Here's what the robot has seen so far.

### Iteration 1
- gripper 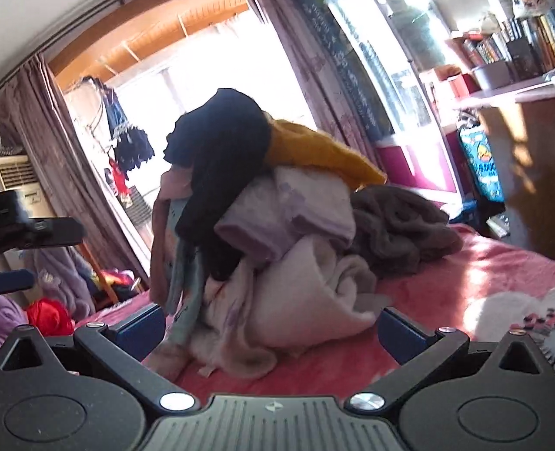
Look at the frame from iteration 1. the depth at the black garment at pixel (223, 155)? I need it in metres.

0.414 m


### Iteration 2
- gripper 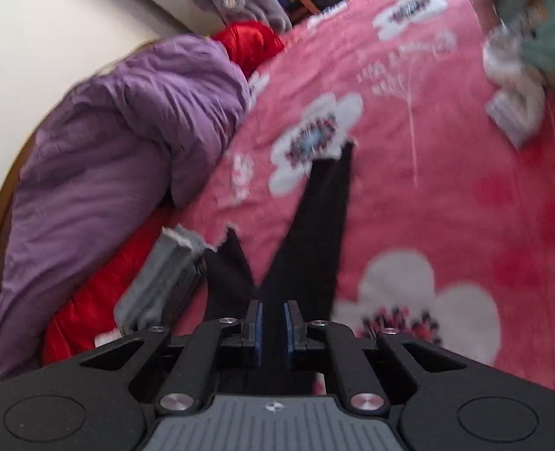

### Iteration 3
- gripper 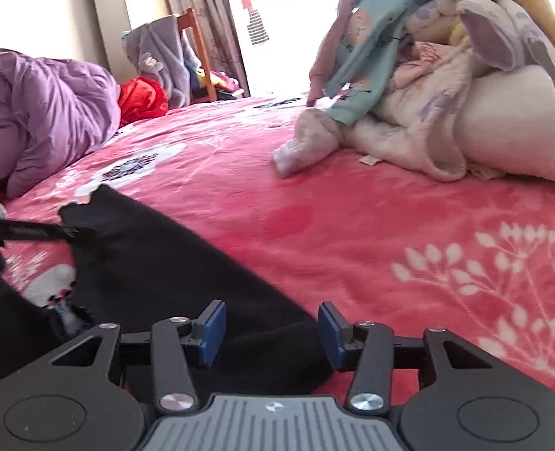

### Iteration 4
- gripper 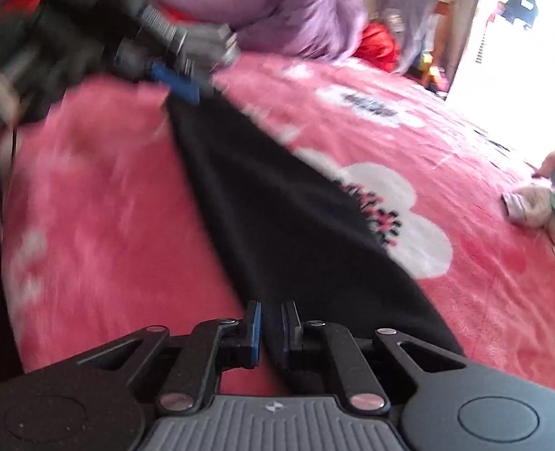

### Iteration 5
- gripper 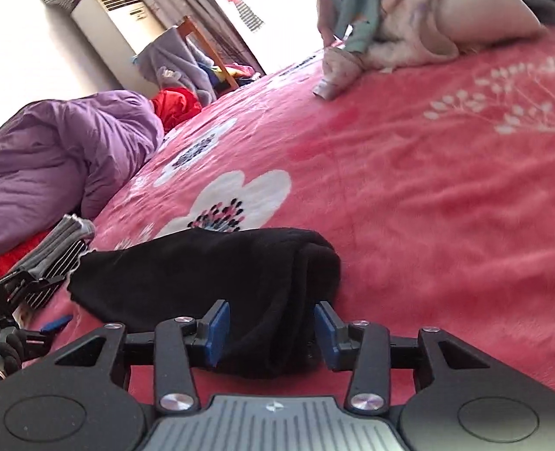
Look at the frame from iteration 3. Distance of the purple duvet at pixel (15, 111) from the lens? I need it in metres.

0.630 m

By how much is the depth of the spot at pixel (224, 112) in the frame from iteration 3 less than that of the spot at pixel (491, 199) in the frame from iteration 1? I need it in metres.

0.439 m

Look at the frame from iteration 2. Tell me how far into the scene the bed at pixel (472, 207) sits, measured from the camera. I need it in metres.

0.291 m

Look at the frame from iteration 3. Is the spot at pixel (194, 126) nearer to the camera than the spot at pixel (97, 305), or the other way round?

The spot at pixel (97, 305)

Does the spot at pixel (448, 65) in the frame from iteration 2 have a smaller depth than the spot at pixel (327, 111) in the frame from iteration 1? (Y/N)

Y

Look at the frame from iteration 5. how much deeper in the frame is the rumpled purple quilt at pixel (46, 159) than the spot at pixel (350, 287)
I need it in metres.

0.606 m

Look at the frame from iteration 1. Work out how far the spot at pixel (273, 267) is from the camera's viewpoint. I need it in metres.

0.363 m

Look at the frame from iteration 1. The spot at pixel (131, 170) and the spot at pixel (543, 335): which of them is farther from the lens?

The spot at pixel (131, 170)

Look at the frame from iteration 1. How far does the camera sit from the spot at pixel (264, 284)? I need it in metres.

0.363 m

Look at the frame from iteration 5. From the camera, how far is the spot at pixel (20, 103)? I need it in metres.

1.331 m

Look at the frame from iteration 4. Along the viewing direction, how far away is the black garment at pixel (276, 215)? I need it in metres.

0.234 m

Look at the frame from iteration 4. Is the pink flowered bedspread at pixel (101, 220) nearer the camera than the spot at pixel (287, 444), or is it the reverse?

The spot at pixel (287, 444)

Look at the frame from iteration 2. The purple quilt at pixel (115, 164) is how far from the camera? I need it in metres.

0.766 m

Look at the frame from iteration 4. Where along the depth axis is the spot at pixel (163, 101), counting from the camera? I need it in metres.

0.416 m

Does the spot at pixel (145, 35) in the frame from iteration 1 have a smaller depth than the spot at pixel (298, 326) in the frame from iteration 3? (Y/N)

N

